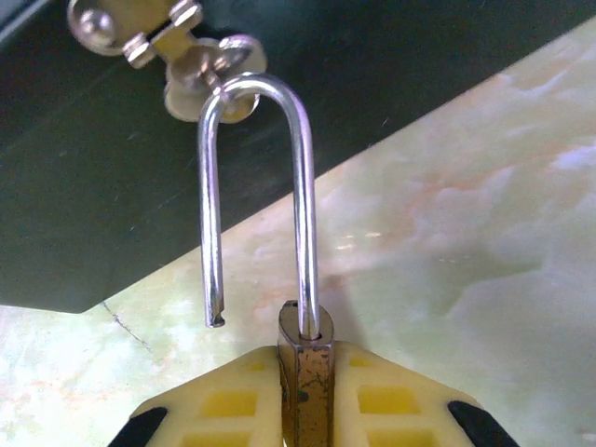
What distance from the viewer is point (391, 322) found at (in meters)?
0.10

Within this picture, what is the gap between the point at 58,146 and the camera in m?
0.08

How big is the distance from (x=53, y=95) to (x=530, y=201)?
4.53 inches

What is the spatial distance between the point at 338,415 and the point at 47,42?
0.272 feet

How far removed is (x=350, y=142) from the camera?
4.55 inches

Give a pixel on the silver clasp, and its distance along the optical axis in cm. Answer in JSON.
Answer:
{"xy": [178, 47], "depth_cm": 7.1}

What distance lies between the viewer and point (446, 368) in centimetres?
9.2

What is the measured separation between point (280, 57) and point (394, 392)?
7.7 centimetres

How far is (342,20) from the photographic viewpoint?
0.264ft

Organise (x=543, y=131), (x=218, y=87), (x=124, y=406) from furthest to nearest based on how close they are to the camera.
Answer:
(x=124, y=406) → (x=543, y=131) → (x=218, y=87)

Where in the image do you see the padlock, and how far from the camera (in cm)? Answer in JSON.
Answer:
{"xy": [304, 330], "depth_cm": 7.9}

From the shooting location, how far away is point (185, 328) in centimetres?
12.8

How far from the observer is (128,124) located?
0.08 m

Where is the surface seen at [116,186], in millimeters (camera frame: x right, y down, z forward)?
(-50, -10, 98)

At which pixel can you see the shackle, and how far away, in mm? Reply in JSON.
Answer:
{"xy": [303, 186], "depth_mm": 77}

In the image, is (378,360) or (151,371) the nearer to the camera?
(378,360)

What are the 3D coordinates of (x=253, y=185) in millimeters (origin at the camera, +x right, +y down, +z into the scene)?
(-15, -12, 117)

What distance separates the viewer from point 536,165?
0.10 metres

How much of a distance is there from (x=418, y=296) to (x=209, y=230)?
0.06m

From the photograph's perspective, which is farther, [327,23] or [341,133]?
[341,133]

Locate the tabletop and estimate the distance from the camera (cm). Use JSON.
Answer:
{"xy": [484, 224], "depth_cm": 9.9}
